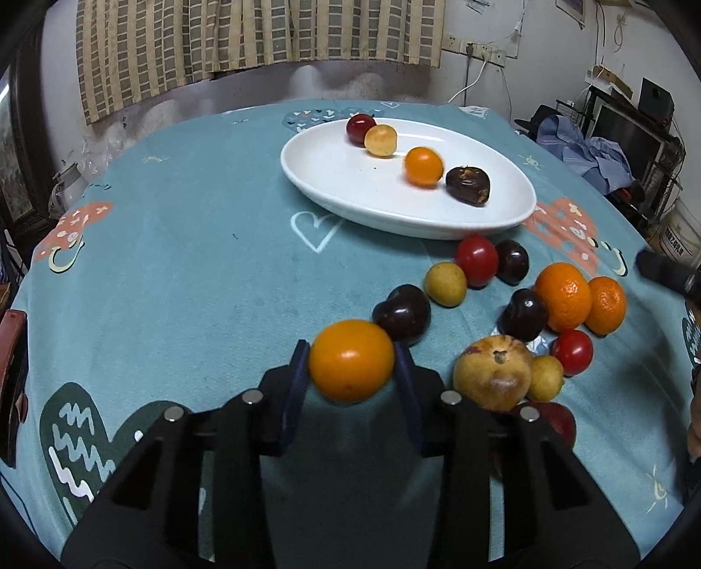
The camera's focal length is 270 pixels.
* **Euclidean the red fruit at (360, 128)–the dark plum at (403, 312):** 250 mm.
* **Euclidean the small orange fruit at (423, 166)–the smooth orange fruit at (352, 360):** 192 mm.
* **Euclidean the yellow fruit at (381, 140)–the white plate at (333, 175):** 76 mm.
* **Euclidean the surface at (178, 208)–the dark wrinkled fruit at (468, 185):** 276 mm.
